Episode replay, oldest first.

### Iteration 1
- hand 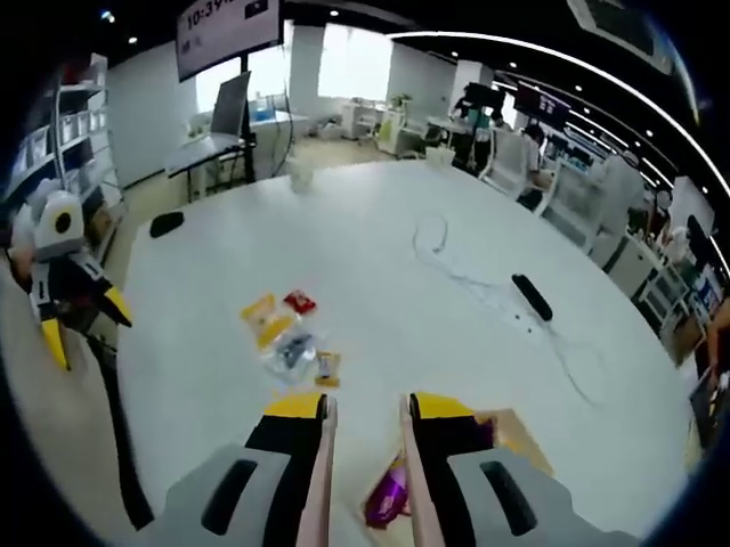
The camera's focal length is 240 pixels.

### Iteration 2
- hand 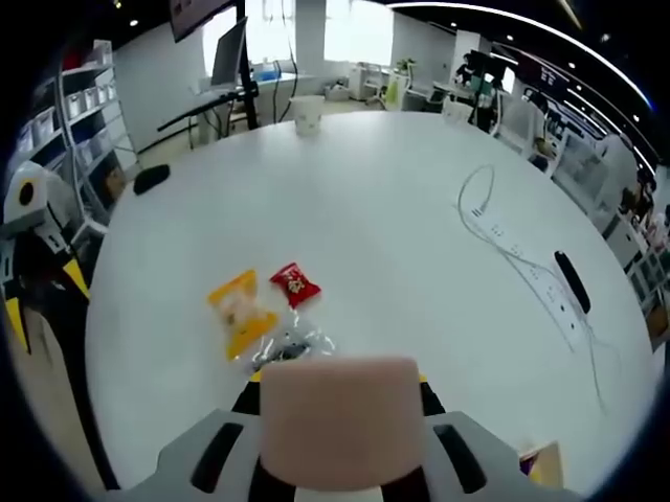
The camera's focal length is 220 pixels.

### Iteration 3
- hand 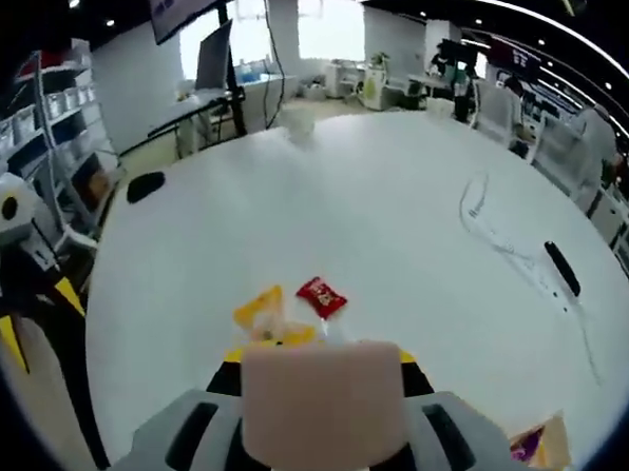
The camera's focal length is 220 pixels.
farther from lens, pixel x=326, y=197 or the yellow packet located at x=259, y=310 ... Pixel x=326, y=197
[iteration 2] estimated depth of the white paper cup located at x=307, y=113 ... 39 centimetres
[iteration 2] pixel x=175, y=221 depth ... 26 centimetres
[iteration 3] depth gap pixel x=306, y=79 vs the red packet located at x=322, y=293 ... 375 centimetres
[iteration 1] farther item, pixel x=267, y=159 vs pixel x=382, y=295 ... Pixel x=267, y=159
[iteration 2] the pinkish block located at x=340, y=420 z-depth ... 5 centimetres
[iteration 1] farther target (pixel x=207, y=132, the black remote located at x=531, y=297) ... Pixel x=207, y=132
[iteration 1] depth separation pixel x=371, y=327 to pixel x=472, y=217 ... 28 centimetres
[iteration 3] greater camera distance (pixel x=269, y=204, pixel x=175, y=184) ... Pixel x=175, y=184
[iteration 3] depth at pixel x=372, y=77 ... 298 centimetres
